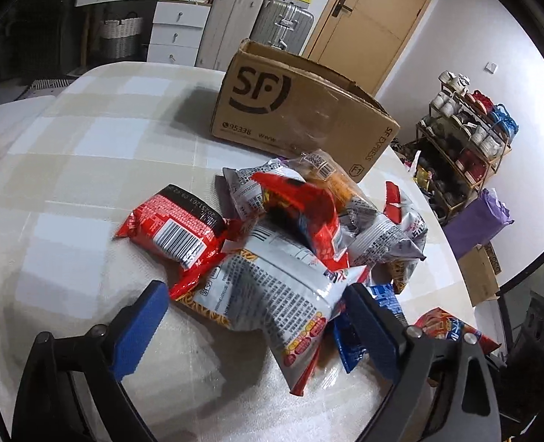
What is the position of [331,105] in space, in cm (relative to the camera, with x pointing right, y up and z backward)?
(6.1, 11.5, -20.2)

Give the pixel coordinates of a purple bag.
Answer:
(481, 220)

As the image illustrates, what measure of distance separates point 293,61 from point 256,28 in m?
1.468

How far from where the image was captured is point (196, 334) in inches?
5.15

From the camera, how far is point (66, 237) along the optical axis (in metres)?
0.122

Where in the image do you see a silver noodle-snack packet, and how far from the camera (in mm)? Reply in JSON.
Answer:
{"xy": [277, 294], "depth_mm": 114}

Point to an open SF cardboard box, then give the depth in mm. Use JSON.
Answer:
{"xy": [299, 110], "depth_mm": 207}

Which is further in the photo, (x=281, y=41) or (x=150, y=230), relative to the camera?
(x=281, y=41)

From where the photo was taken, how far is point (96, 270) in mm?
123

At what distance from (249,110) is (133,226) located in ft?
0.514

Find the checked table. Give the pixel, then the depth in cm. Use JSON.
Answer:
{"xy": [78, 172], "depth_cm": 15.7}

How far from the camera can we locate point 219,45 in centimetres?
128.2

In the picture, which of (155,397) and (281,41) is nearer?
(155,397)

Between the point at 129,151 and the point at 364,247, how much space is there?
0.241 m

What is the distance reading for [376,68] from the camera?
6.695 feet

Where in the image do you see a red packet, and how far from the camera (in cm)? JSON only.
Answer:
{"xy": [174, 231], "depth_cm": 14.3}

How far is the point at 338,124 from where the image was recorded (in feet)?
0.709

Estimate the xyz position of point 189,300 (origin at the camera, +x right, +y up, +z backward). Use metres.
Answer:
(-0.050, -0.049, -0.127)

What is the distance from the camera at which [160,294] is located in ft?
0.320

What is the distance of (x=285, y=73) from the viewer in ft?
0.587

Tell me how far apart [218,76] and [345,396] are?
543mm
